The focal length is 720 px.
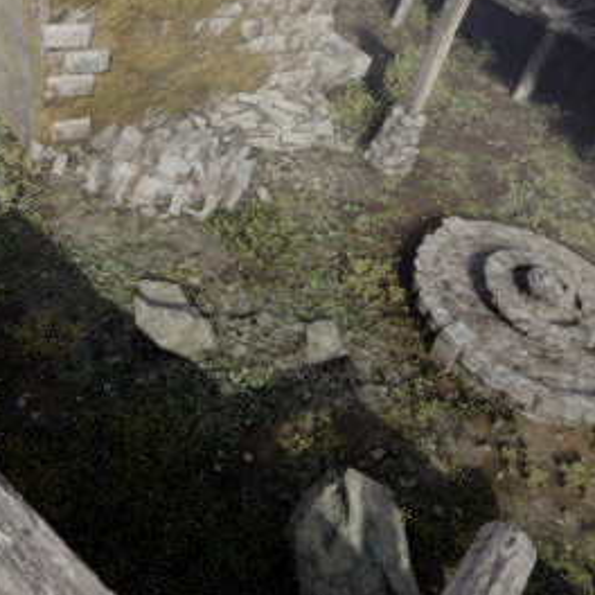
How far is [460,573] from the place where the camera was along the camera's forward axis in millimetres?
4720

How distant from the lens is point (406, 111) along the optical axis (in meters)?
13.5

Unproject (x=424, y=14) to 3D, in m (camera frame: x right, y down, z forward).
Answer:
(3.66, -8.17, 19.96)

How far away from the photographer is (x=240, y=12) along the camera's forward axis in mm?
12458

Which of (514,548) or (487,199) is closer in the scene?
(514,548)

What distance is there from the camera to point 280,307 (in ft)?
35.0

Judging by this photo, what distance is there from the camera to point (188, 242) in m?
11.3

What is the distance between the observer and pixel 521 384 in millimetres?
9971

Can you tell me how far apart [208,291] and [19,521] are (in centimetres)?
679

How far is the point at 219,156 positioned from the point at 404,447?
6259 mm

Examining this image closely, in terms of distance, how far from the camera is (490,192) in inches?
574

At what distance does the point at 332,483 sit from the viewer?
788 cm

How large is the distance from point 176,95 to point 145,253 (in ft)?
11.9

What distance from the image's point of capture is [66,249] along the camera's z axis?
33.7 ft

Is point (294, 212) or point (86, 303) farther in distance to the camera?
point (294, 212)

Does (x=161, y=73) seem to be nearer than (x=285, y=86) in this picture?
Yes

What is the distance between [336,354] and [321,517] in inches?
115

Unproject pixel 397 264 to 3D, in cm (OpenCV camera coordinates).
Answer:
(169, -60, 1207)

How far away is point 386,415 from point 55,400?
13.6 ft

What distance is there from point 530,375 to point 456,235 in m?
2.88

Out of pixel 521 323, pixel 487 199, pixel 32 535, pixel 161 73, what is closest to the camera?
pixel 32 535

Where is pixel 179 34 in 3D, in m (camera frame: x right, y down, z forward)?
(-2.01, -4.50, 11.95)

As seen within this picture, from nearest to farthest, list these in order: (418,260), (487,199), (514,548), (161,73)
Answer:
(514,548) < (418,260) < (161,73) < (487,199)
